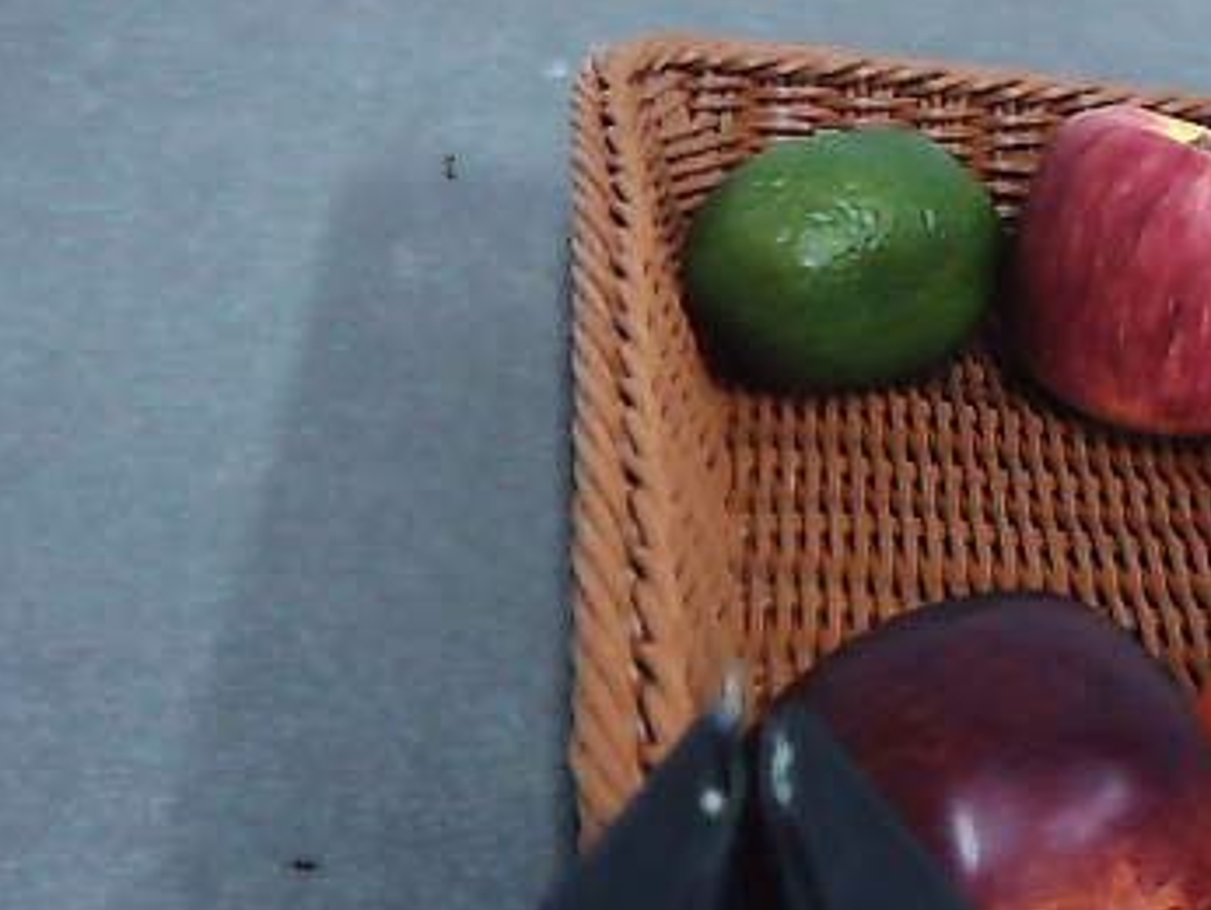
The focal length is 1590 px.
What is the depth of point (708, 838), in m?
0.103
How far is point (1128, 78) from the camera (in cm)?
61.2
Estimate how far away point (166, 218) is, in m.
0.410
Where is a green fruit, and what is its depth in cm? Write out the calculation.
Position in the image: (841, 257)
Edges: (687, 257), (999, 257)
Size in the image = 999 - 687 = 312 px
True size ~ 7.1 cm
Distance = focal length * true size / size in the image = 1590 * 7.1 / 312 = 36.2 cm
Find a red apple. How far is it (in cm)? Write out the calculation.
Position in the image: (1177, 239)
Edges: (1134, 428), (1203, 131)
Size in the image = sqrt((1203 - 1134)**2 + (428 - 131)**2) = 305 px
True size ~ 6.7 cm
Distance = focal length * true size / size in the image = 1590 * 6.7 / 305 = 34.9 cm
